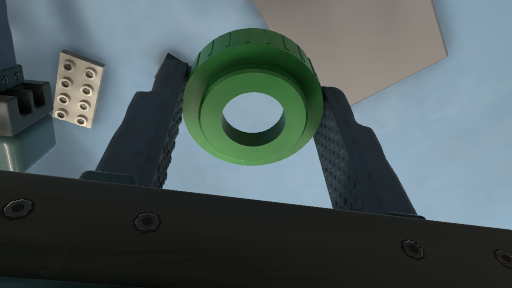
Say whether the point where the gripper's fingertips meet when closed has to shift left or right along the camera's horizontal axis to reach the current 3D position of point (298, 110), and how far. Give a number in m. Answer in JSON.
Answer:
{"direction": "right", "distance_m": 0.018}

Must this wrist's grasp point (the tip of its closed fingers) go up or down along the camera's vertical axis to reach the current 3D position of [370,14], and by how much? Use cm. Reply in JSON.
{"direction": "up", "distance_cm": 7.1}

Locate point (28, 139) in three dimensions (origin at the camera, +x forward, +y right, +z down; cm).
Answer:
(19.8, -13.3, -0.3)

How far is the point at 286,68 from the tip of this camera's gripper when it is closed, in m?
0.03

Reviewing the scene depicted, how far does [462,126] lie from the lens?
0.32 m

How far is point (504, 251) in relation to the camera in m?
0.07

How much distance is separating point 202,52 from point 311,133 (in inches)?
2.25

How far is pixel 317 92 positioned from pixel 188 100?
5.2cm

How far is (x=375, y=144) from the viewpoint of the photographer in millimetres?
118

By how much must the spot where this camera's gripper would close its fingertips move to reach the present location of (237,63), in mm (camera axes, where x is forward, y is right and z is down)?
(-25, -5, -8)

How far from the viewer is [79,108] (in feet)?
0.93

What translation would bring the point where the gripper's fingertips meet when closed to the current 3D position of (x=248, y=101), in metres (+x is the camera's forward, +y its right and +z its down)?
(0.146, -0.005, -0.015)

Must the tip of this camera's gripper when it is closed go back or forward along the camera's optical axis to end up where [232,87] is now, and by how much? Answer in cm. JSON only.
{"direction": "back", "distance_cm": 2.5}

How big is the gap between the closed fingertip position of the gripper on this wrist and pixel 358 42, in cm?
14.3

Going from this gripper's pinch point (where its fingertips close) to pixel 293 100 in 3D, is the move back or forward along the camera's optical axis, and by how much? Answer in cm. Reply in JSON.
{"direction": "back", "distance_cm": 2.1}

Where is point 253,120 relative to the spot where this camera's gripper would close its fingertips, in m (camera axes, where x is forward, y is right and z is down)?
(0.158, -0.001, 0.001)

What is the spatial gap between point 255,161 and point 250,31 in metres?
0.06

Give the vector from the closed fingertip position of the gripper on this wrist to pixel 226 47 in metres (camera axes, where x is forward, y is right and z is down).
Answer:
(-0.026, -0.009, -0.013)

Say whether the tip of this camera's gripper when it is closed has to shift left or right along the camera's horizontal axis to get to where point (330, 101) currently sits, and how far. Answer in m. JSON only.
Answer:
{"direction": "right", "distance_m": 0.032}

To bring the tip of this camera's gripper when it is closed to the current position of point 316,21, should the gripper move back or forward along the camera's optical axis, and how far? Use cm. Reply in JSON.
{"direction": "forward", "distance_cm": 9.6}
